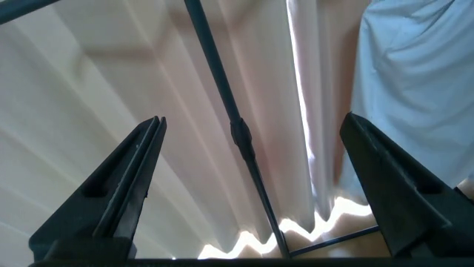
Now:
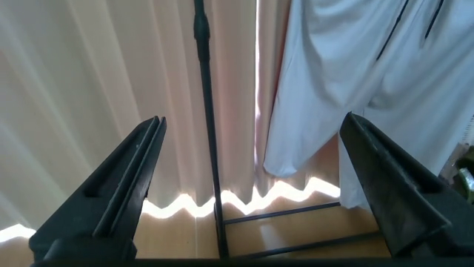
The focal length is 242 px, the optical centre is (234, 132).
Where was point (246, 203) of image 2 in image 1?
[310, 231]
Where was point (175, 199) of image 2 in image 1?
[237, 241]
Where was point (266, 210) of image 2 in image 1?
[332, 233]
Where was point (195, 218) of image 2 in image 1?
[260, 254]
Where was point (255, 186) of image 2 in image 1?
[316, 211]
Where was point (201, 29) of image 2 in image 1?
[237, 139]
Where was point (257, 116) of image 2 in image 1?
[306, 158]
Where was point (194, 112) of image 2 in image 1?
[239, 173]
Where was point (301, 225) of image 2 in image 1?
[375, 247]
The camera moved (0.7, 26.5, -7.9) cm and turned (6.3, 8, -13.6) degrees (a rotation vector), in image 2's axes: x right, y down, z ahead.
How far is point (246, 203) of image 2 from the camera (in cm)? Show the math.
In image 1: (310, 231)
Lens distortion: small
Without the rotation = (310, 231) rotated by (-6.3, -8, 13.6) degrees = (249, 272)
Shift in y = 272 - 203 = 69 px
Pixels from centre = 272 - 132 = 140 px
Depth = (focal length × move down - pixels from centre × move ahead) / shift = (242 × 26.5 - 140 × (-7.9)) / 69 = (6413 - (-1106)) / 69 = 7519 / 69 = 109.0 cm
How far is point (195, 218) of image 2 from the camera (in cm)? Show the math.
In image 1: (260, 254)
Lens distortion: small
Without the rotation = (260, 254) rotated by (-6.3, -8, 13.6) degrees = (192, 289)
Shift in y = 289 - 218 = 71 px
Pixels from centre = 289 - 132 = 157 px
Depth = (focal length × move down - pixels from centre × move ahead) / shift = (242 × 26.5 - 157 × (-7.9)) / 71 = (6413 - (-1240.3)) / 71 = 7653.3 / 71 = 107.8 cm
